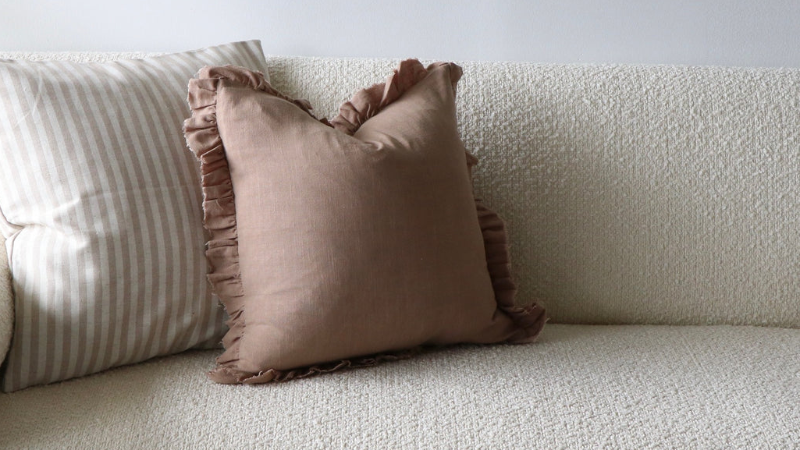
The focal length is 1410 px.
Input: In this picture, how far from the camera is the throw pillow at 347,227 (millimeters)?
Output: about 2030 mm
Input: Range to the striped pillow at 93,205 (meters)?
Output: about 2.079 m
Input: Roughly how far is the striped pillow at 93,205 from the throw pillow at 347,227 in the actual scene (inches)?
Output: about 14.9 in
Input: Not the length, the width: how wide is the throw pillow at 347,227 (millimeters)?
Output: about 561 mm
